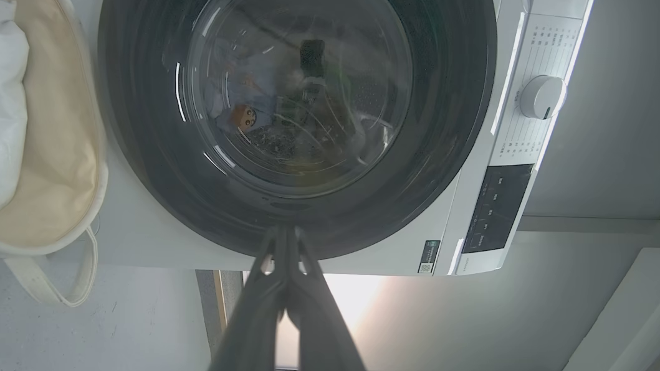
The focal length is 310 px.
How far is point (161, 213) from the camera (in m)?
0.53
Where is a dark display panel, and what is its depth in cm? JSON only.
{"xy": [494, 205], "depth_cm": 48.7}
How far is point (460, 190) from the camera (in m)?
0.47
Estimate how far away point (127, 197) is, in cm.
52.1
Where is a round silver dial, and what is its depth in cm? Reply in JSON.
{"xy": [541, 96], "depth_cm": 44.0}
